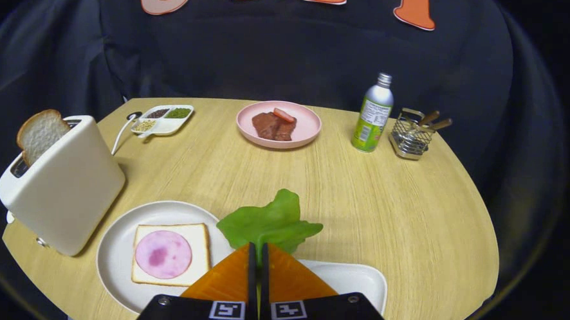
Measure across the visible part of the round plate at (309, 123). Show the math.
Actual size ≈ 20.6 cm
Edges: (237, 124), (321, 124)
Size in pixels = 321 − 237 = 84 px
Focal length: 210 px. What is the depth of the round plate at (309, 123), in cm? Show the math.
Depth = focal length × actual size / size in pixels = 210 × 20.6 / 84 = 51.5 cm
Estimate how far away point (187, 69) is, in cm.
72.8
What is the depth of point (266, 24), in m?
0.532
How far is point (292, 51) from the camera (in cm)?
58.3
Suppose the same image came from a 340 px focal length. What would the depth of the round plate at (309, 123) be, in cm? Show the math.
Depth = focal length × actual size / size in pixels = 340 × 20.6 / 84 = 83.4 cm
